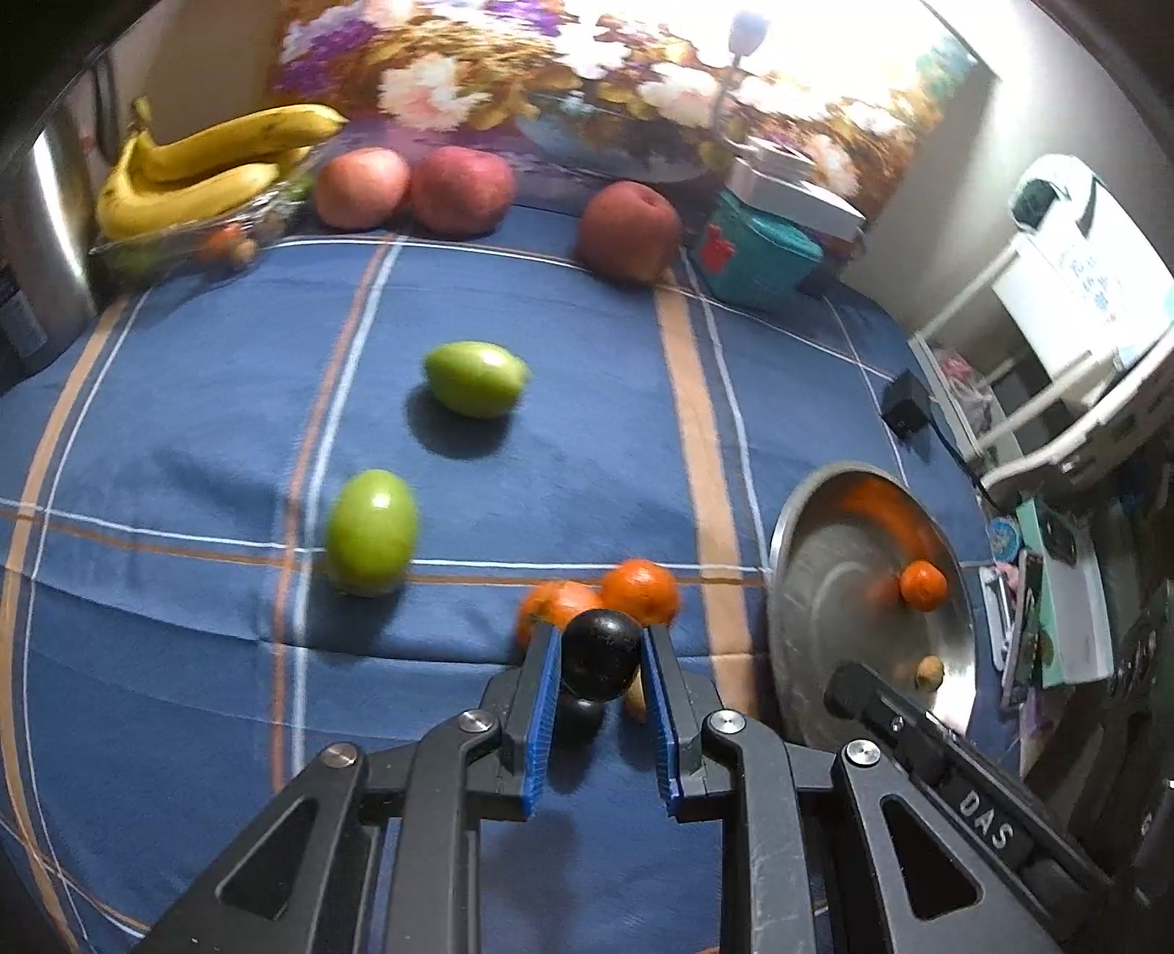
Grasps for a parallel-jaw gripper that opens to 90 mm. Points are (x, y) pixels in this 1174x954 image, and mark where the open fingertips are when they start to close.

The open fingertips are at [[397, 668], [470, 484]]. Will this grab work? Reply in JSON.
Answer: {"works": false, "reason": "slips"}

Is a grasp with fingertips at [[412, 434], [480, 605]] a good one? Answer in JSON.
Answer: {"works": false, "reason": "slips"}

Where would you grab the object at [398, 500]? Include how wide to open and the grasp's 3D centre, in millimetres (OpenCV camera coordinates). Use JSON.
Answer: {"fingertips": [[314, 527], [442, 557]], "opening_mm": 58, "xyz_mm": [-89, 11, 169]}

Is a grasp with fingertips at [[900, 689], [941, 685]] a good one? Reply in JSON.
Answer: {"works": false, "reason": "blocked"}

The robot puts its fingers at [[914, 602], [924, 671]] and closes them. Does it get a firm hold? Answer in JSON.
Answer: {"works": false, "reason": "finger_hits_object"}

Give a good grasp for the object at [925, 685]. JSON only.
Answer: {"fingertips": [[916, 639], [927, 713]]}

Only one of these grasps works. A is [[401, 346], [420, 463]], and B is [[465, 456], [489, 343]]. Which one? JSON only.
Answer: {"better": "B", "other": "slips"}

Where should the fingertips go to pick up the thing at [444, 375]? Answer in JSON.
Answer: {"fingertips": [[432, 341], [459, 455]]}

